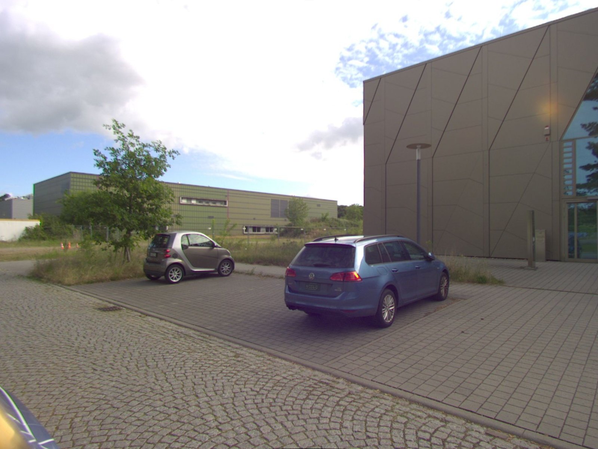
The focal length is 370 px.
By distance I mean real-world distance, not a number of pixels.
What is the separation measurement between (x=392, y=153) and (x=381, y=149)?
0.84 meters

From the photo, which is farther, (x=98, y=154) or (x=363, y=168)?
(x=363, y=168)

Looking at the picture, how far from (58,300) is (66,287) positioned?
259 cm

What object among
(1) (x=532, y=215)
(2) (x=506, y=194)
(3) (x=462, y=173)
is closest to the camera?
(1) (x=532, y=215)

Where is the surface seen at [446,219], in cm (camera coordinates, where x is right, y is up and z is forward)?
(735, 26, 1829)

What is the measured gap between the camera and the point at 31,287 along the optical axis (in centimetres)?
1131

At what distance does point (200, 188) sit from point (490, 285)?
231 feet

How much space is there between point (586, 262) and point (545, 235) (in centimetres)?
176

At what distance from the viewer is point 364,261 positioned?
5.82 metres

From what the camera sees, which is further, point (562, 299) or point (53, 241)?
point (53, 241)

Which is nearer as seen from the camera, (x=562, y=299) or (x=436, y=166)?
(x=562, y=299)

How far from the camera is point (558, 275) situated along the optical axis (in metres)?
11.4

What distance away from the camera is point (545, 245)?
1478 centimetres

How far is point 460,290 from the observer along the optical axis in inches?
364

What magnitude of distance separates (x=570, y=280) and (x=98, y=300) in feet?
41.5

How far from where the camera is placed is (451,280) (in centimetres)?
837

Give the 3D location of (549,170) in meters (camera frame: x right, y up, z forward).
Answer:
(10.51, 2.20, 15.31)

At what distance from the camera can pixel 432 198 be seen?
18.8 meters

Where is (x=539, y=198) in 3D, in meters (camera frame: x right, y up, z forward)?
(10.26, 1.06, 15.54)

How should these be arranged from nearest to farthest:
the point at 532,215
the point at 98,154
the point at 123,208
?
the point at 532,215 < the point at 98,154 < the point at 123,208

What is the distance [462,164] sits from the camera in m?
17.8

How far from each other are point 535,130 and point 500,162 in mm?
1823

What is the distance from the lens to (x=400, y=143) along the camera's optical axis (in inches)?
794
